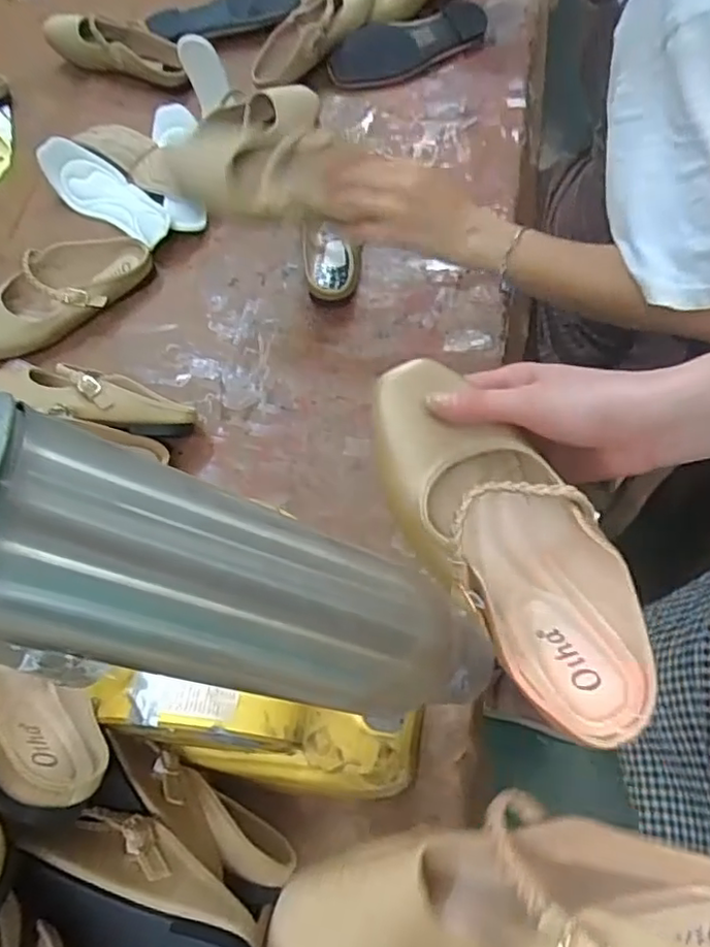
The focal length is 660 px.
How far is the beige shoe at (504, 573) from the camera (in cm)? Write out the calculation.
Opposite edges: (386, 372), (648, 722)
Real size across the view ≈ 23.1 cm
Size in the image = √((648 - 386)² + (722 - 372)²) = 437 px
Depth = focal length × real size / size in the image = 660 × 23.1 / 437 = 34.9 cm
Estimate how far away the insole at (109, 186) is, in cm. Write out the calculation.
Opposite edges: (36, 150), (166, 237)
Real size across the view ≈ 17.8 cm
Size in the image = √((166 - 36)² + (237 - 150)²) = 156 px
Depth = focal length × real size / size in the image = 660 × 17.8 / 156 = 75.3 cm
